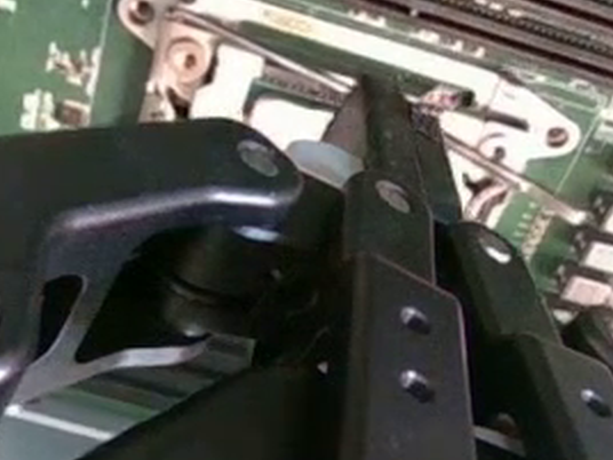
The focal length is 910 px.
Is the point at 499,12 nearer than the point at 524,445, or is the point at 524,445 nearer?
the point at 524,445

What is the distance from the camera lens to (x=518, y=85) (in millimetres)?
189

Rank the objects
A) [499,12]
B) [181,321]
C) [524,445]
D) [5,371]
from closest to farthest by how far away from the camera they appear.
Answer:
[5,371], [524,445], [181,321], [499,12]

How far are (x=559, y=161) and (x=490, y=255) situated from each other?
0.282ft

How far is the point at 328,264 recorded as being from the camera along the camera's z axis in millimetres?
109

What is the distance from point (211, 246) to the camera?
10.9 centimetres

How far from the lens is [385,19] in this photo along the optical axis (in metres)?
0.187

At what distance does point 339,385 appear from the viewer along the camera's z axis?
0.272ft

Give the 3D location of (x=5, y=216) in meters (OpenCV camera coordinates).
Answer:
(-0.028, -0.001, 0.084)

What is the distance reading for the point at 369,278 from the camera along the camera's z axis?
9.7 cm

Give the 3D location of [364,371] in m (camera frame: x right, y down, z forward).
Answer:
(0.005, 0.013, 0.082)

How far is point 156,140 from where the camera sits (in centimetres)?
10.7

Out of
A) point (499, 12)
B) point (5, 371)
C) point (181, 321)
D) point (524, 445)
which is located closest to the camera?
point (5, 371)

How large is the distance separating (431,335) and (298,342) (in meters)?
0.018

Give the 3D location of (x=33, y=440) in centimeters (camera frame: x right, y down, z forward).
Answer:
(-7.2, 5.6, 24.2)

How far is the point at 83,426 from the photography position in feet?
0.822

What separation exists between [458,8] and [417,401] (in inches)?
4.62

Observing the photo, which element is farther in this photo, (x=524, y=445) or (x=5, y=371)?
(x=524, y=445)

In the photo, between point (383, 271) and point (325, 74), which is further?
point (325, 74)

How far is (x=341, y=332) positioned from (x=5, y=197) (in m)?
0.035

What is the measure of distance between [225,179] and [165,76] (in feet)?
0.299

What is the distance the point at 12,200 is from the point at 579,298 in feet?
0.526

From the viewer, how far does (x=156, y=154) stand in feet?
0.342
